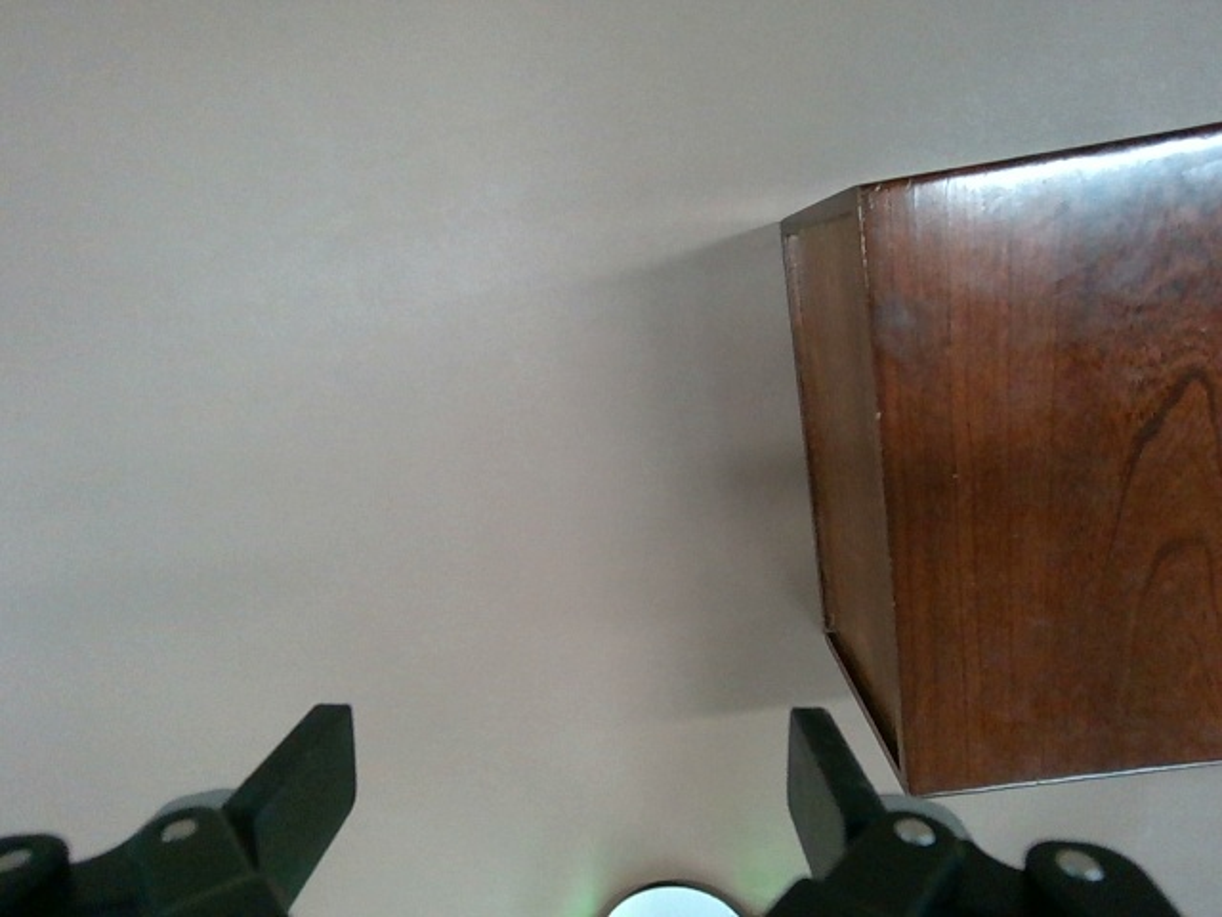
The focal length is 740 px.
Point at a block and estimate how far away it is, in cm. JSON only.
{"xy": [1007, 323], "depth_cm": 36.8}
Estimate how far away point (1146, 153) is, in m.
0.347
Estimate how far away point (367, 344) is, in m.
0.596
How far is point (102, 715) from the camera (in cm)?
68.5
